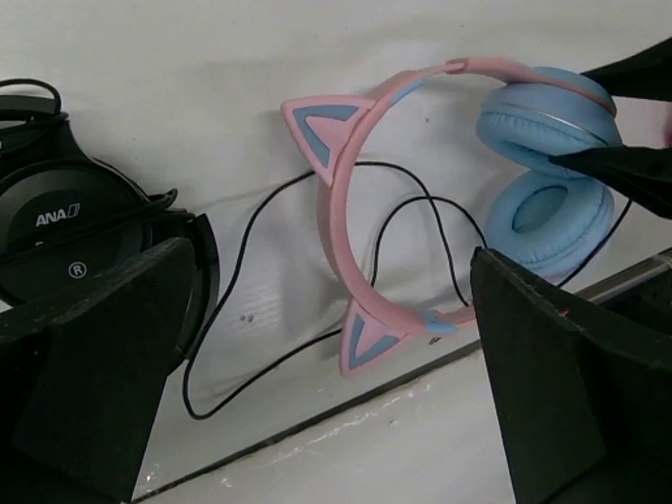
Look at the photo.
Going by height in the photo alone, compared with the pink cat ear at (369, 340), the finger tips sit higher.
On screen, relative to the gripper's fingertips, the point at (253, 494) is lower.
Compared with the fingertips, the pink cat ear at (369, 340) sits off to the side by 0.017 m to the right.
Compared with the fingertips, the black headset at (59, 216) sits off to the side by 0.112 m to the left.
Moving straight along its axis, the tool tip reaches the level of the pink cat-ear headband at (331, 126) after 0.115 m.
